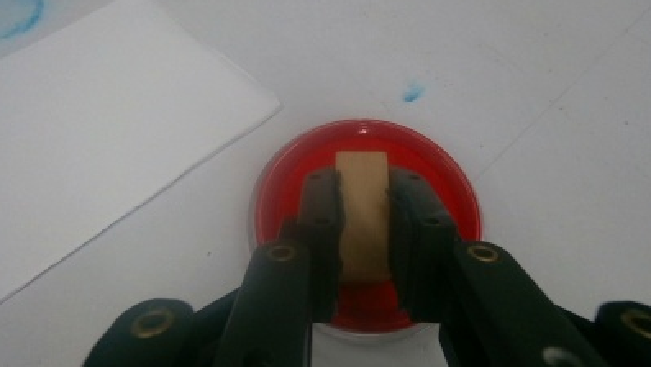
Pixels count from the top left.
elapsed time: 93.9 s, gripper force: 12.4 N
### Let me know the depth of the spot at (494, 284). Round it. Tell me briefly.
Depth: 6 cm.

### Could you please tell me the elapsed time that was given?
93.9 s

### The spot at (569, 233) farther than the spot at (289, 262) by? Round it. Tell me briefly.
6 cm more distance.

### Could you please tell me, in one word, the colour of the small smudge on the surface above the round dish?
Blue

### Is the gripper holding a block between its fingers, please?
Yes, there is a block between the gripper's fingers.

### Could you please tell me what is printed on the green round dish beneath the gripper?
The round dish beneath the gripper is actually red, and no print is visible on it.

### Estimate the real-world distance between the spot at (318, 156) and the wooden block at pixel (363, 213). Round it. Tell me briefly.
Around 4 cm.

